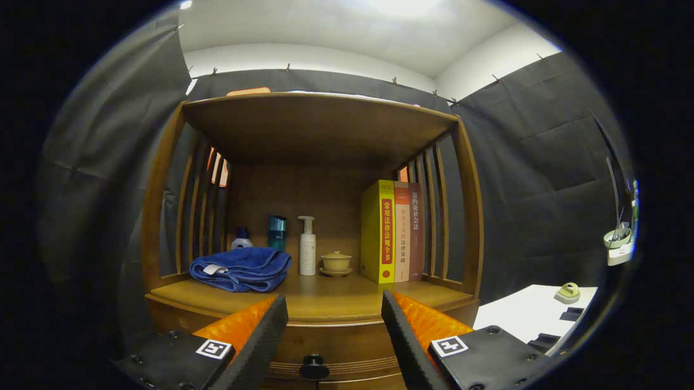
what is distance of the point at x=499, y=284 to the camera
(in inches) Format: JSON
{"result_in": 38.1}

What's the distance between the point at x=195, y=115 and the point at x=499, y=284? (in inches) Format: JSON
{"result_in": 67.8}

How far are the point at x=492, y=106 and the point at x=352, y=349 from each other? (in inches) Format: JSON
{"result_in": 74.3}

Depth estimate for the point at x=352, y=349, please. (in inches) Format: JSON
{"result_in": 9.3}

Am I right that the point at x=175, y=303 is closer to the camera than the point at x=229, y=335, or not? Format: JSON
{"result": false}

